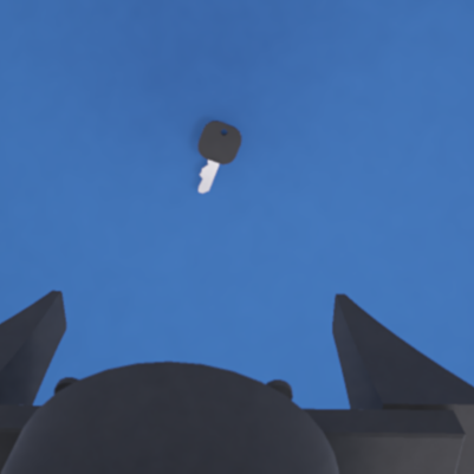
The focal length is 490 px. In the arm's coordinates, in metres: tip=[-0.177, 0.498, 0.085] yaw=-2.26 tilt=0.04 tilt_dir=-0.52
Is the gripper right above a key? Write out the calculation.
Key: at (216, 149)
Going straight down, the gripper lands at: (222, 148)
Error right in the image ~ -0.003 m
Error up in the image ~ -0.001 m
Image right, in the arm's axes = (cos(yaw), sin(yaw)) = (cos(-2.26), sin(-2.26)) = (-0.636, -0.772)
Image up, in the arm's axes = (-sin(yaw), cos(yaw)) = (0.772, -0.636)
Move = error right * image right + error up * image up = -0.003 * (-0.636, -0.772) + (-0.001) * (0.772, -0.636) = (0.001, 0.003) m
Goal = tip + move = (-0.177, 0.498) + (0.001, 0.003) = (-0.176, 0.501) m
Distance to move = sqrt(0.001**2 + 0.003**2) = 0.003 m
Lined up (within 0.02 m)? 0.003 < 0.02, so yes
